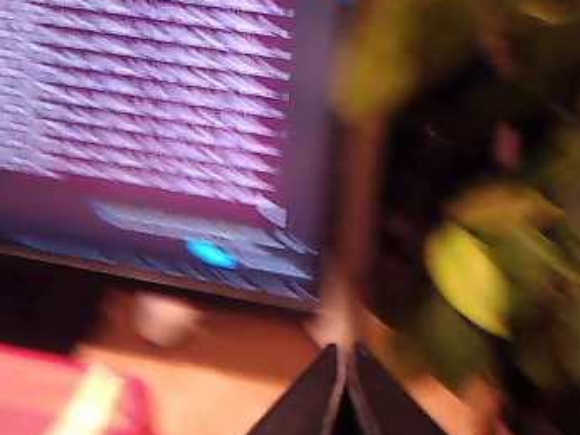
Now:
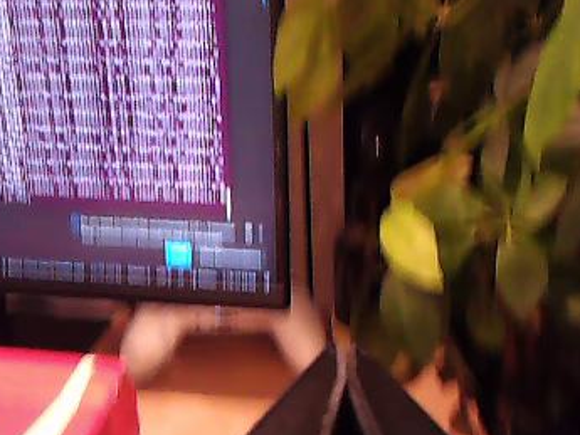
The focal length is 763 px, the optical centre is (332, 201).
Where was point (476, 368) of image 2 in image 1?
[513, 385]
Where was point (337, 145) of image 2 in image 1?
[387, 126]
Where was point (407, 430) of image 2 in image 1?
on the gripper
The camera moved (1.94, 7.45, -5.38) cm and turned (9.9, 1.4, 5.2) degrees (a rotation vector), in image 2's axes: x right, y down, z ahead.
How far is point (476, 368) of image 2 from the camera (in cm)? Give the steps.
In image 1: (513, 385)
Lens distortion: small
With the camera's turn undone = (513, 385) rotated by (-9.9, -1.4, -5.2) degrees = (526, 513)
Parallax in y = 513 - 368 = 145 px
Pixels from centre = 513 - 201 = 312 px
Depth = (focal length · move down - pixels from centre · move ahead) / parallax = (763 · 7.45 - 312 · (-5.38)) / 145 = (5684.35 - (-1678.56)) / 145 = 7362.91 / 145 = 50.8 cm
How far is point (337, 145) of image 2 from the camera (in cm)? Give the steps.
In image 1: (387, 126)
Lens distortion: small
With the camera's turn undone = (387, 126) rotated by (-9.9, -1.4, -5.2) degrees = (367, 254)
Parallax in y = 254 - 145 = 109 px
Pixels from centre = 254 - 201 = 53 px
Depth = (focal length · move down - pixels from centre · move ahead) / parallax = (763 · 7.45 - 53 · (-5.38)) / 109 = (5684.35 - (-285.14)) / 109 = 5969.49 / 109 = 54.8 cm
